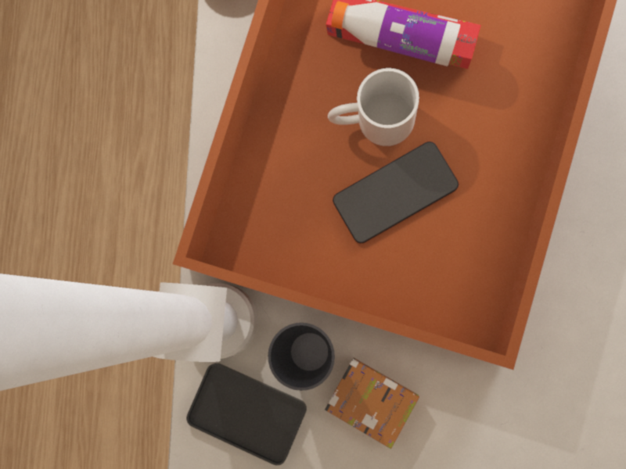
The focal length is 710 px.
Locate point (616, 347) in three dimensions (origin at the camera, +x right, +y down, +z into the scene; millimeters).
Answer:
(358, 133, 837)

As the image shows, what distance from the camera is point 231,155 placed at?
884 mm

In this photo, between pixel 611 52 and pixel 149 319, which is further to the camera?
pixel 611 52

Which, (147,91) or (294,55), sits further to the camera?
(147,91)

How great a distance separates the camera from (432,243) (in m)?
0.867

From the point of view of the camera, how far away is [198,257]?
0.873 metres

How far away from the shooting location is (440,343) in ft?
2.566

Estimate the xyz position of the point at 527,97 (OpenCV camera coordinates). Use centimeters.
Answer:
(26.6, -17.0, 87.7)

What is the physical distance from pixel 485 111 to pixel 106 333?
0.623 m

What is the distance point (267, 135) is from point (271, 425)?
36.0 centimetres

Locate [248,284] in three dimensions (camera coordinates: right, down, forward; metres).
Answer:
(-0.074, 0.057, 0.808)

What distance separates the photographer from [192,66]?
5.722 feet

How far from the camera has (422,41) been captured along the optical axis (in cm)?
81.4

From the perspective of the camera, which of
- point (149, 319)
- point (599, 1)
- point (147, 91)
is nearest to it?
point (149, 319)

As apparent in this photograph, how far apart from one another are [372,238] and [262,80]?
24.7 centimetres

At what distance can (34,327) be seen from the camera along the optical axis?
0.301m

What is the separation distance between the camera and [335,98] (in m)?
0.898

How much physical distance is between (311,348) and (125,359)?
420 mm

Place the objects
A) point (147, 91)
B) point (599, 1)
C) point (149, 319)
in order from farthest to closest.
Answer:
point (147, 91), point (599, 1), point (149, 319)

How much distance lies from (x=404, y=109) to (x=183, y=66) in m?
0.998

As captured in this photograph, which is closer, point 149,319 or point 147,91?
point 149,319

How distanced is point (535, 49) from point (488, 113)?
10.0 centimetres

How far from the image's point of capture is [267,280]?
880mm
